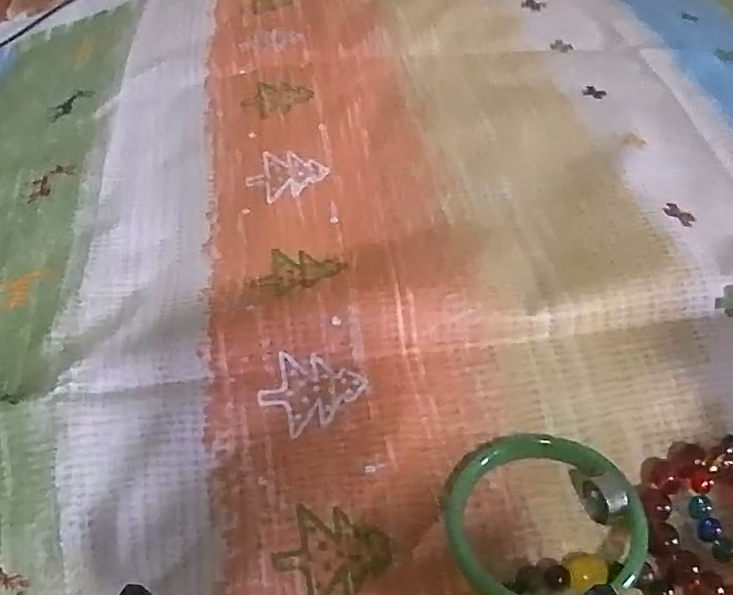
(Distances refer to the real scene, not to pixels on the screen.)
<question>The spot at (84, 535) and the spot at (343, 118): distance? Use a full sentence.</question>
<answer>The direct distance between the spot at (84, 535) and the spot at (343, 118) works out to 255 millimeters.</answer>
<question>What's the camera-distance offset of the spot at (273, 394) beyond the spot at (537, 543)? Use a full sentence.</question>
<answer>The additional distance from the camera to the spot at (273, 394), beyond the spot at (537, 543), is 40 millimeters.</answer>
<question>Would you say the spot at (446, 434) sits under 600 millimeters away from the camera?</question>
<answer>Yes.</answer>
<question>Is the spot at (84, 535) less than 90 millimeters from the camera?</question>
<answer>No.</answer>
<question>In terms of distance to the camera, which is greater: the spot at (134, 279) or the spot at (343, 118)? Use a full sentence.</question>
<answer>Between the spot at (134, 279) and the spot at (343, 118), the greater distance from the camera belongs to the spot at (343, 118).</answer>
